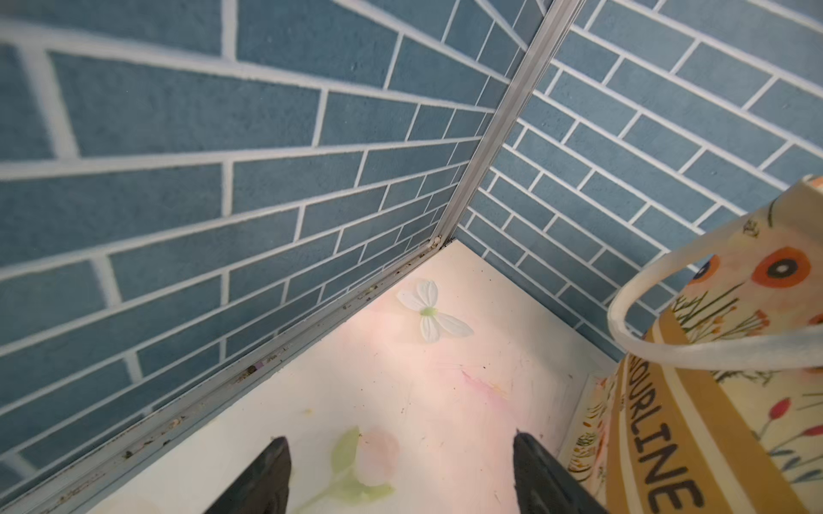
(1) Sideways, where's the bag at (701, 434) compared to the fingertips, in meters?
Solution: 0.186 m to the right.
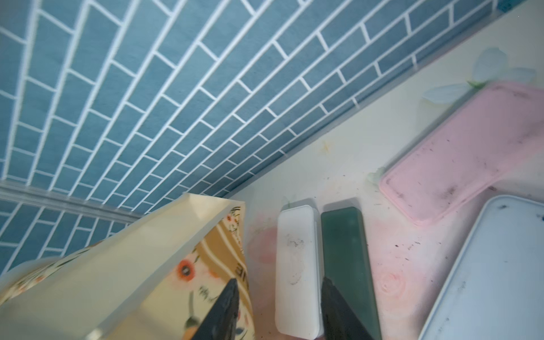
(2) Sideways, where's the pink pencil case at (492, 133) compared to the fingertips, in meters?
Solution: 0.271 m to the right.
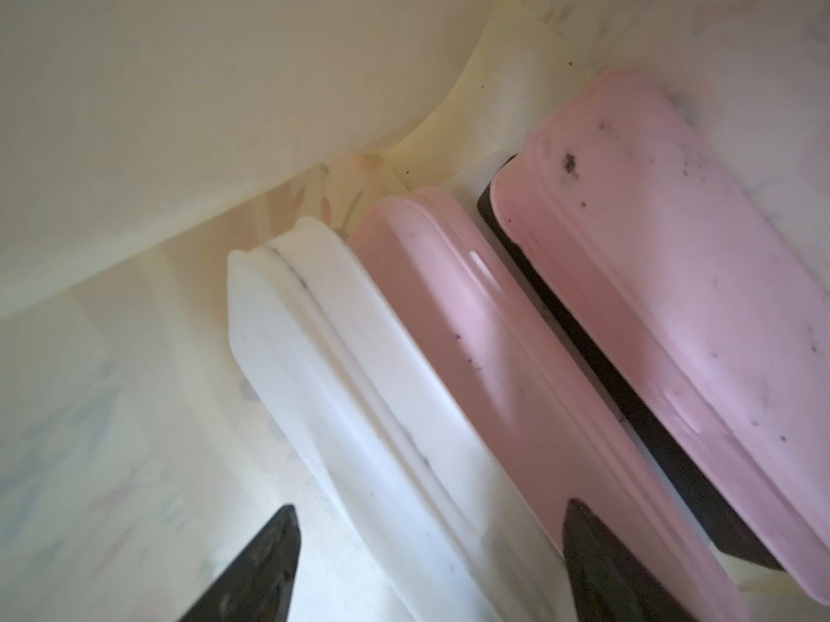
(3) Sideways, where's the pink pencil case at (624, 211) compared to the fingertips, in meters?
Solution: 0.074 m to the right.
